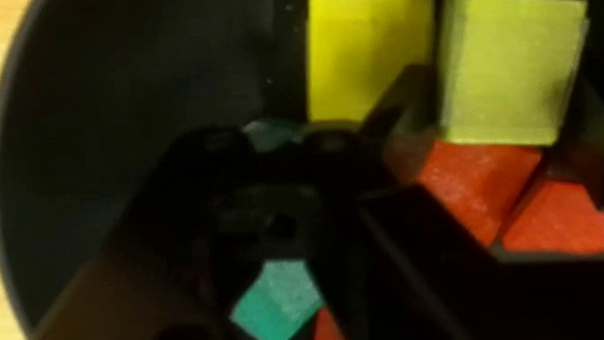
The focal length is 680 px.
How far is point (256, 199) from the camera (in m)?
0.110
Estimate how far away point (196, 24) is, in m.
0.158
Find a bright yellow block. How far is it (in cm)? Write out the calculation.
Pixel: (366, 42)
Edge pixels: (305, 47), (434, 47)
Span in pixels = 434 - 305 = 129 px
True span ≈ 3.0 cm
Distance from the camera = focal length * true span / span in pixels = 680 * 3.0 / 129 = 15.8 cm
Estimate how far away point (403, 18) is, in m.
0.154
